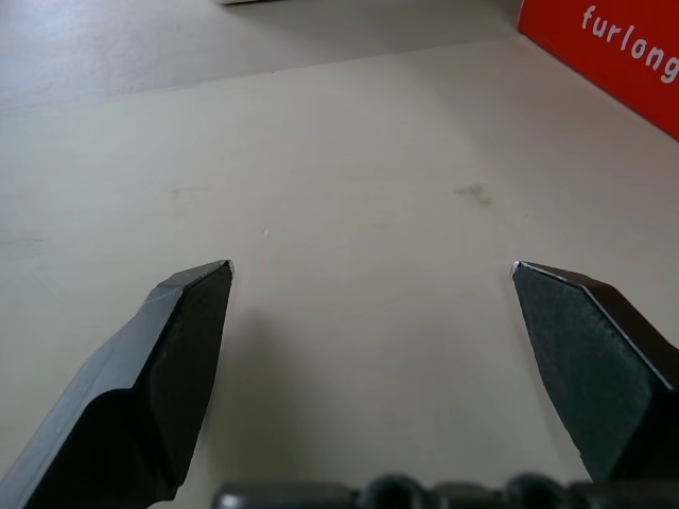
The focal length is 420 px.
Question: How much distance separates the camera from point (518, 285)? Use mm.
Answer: Maybe 101 millimeters.

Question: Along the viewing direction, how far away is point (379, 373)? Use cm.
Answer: I'd say 9.8 centimeters.

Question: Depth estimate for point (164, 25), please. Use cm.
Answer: 22.7 centimeters.

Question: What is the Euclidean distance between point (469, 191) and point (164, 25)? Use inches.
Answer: About 7.7 inches, straight-line.

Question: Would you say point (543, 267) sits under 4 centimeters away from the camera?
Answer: no

